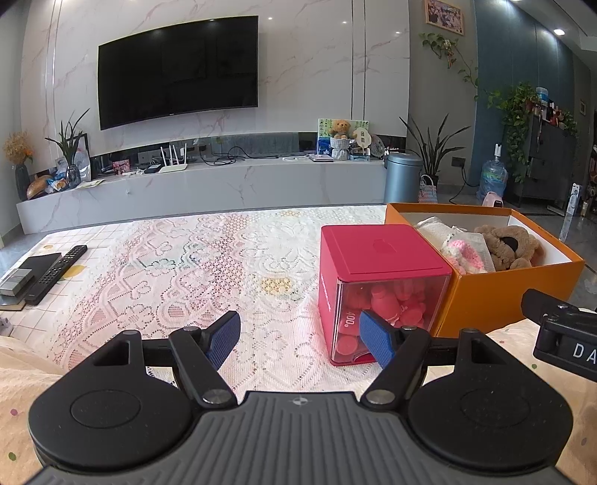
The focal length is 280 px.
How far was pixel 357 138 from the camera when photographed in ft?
6.159

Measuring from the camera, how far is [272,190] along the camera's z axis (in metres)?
1.800

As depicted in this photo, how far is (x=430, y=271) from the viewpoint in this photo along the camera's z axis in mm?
240

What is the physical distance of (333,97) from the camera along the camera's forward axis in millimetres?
1783

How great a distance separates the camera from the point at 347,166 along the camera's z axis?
1798mm

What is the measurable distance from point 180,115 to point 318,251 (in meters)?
1.743

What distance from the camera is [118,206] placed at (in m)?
1.641

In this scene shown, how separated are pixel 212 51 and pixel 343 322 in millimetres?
1891

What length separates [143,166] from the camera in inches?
69.50

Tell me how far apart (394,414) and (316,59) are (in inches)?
82.48

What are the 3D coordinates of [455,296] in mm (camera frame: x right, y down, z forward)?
(153, 47, 243)

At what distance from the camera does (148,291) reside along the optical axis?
1.278ft

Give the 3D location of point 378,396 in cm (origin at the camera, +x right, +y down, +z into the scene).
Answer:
(1.9, 3.7, 6.1)

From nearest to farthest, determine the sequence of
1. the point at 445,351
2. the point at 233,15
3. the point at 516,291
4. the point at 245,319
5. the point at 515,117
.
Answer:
the point at 445,351 < the point at 516,291 < the point at 245,319 < the point at 233,15 < the point at 515,117

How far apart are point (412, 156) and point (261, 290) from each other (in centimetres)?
165.9

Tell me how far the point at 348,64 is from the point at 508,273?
1.980m

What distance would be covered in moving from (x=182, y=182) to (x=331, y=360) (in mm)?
1695

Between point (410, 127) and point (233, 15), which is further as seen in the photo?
point (410, 127)

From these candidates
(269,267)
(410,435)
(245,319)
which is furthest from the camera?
(269,267)

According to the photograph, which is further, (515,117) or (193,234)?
(515,117)

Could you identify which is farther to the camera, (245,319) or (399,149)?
(399,149)

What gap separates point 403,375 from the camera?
70 millimetres

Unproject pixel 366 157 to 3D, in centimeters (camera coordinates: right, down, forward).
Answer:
(47.1, -66.7, 189.4)
